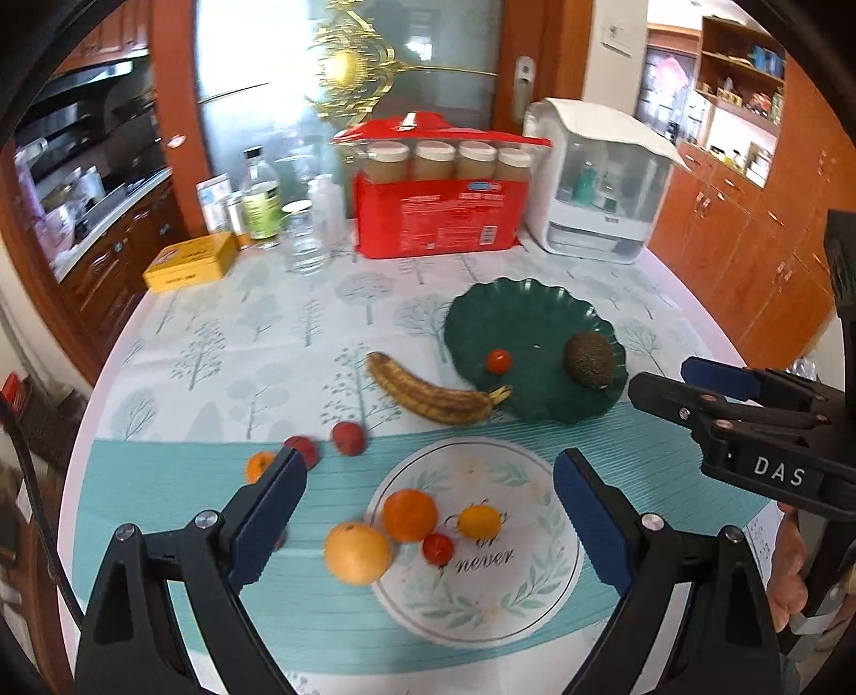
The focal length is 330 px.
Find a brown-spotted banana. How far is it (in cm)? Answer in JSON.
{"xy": [428, 393], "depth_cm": 31.7}
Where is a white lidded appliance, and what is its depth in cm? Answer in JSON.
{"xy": [600, 182], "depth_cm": 46.2}
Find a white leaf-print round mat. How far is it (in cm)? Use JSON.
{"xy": [507, 603], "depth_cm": 21.7}
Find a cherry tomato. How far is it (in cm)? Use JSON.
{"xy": [498, 361], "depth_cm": 35.6}
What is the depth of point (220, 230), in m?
0.535
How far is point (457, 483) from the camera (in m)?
0.292
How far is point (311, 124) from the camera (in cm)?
49.4
